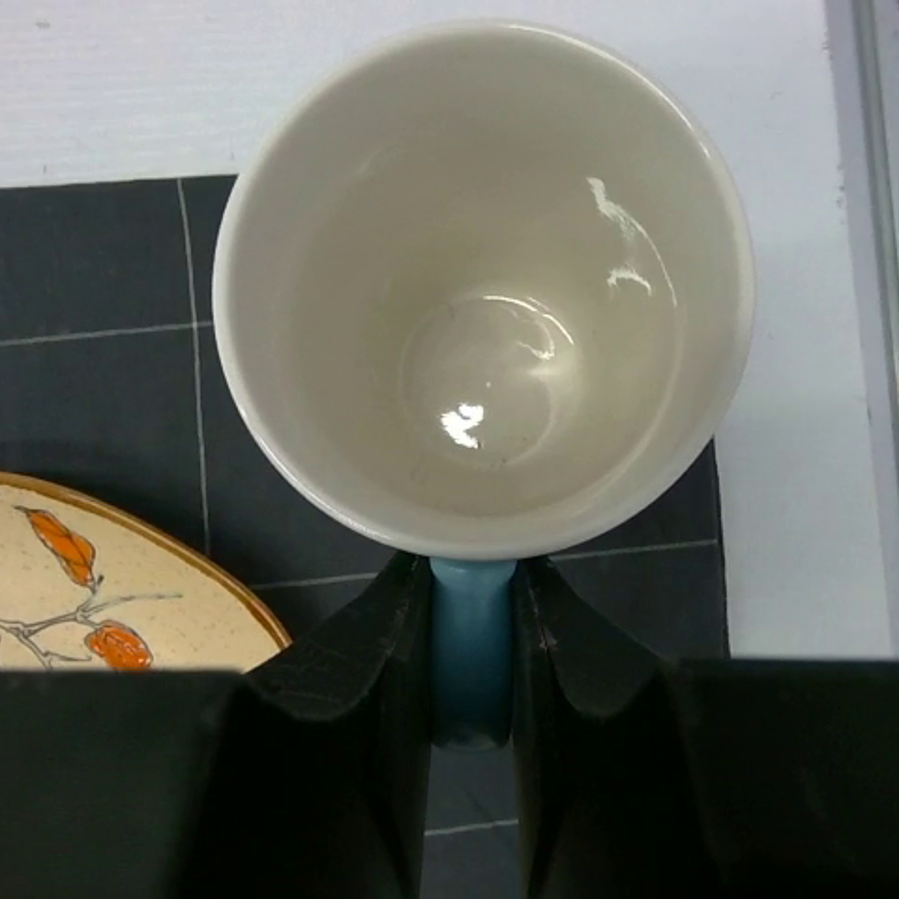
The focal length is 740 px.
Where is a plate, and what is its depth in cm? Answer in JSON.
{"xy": [10, 572], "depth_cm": 23.0}
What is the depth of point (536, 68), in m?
0.11
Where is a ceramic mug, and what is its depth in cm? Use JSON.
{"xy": [484, 280], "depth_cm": 15.3}
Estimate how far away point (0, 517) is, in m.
0.22
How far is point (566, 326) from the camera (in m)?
0.15
